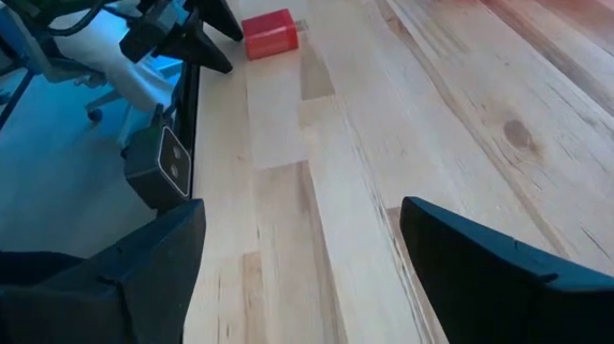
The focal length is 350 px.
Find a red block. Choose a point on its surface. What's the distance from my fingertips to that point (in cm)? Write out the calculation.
Where the fingertips would meet: at (311, 210), depth ≈ 10.9 cm
Red block: at (272, 39), depth ≈ 36.8 cm
Ahead = object depth − fingertip depth = 36.8 − 10.9 = 25.9 cm
Right of the fingertips ≈ -1.7 cm
Down from the fingertips ≈ -13.7 cm
Straight-line distance = √(ahead² + right² + down²) = √(25.9² + (-1.7)² + (-13.7)²) = 29.3 cm
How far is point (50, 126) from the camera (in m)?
1.86
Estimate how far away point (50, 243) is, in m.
1.34
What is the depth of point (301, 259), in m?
0.22
